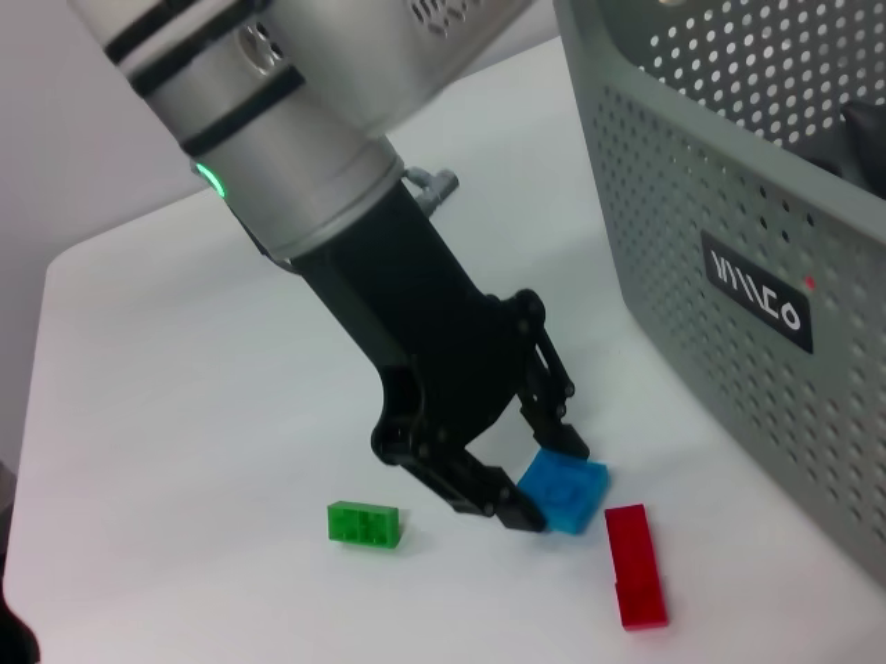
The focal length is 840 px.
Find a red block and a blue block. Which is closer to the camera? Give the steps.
Red block: pixel (638, 584), depth ≈ 30.9 cm
Blue block: pixel (568, 487), depth ≈ 35.2 cm
Comparison: 30.9 < 35.2
Closer: red block
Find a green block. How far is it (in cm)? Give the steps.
Position in the image: (355, 524)
Opposite edges: (360, 543), (365, 505)
Size in the image = √((365 − 360)² + (543 − 505)²) = 38 px
Physical size ≈ 1.7 cm
Depth = focal length × physical size ÷ size in the image = 840 × 1.7 ÷ 38 = 37.6 cm
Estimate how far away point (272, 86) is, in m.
0.233
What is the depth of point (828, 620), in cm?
28.7
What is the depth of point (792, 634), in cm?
28.8
